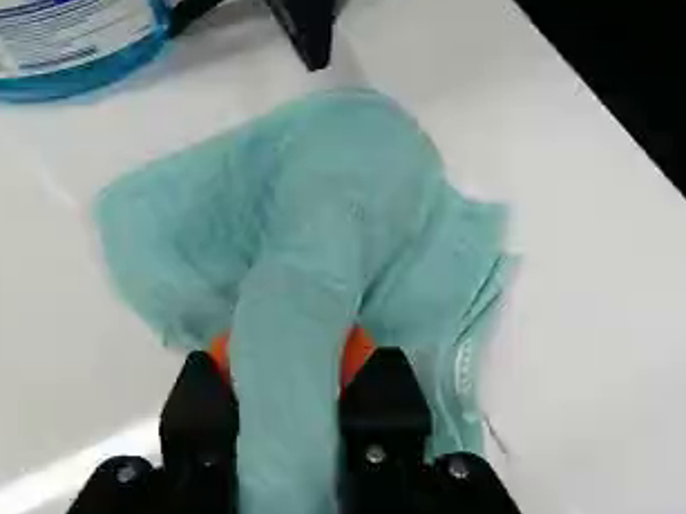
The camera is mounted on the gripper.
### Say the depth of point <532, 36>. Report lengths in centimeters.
About 28.3 centimeters.

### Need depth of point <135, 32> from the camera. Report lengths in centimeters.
About 23.2 centimeters.

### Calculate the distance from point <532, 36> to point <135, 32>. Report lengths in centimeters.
About 19.9 centimeters.

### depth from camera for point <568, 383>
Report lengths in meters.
About 0.221 meters.

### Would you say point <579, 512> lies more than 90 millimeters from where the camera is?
Yep.

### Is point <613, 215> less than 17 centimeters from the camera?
Nope.

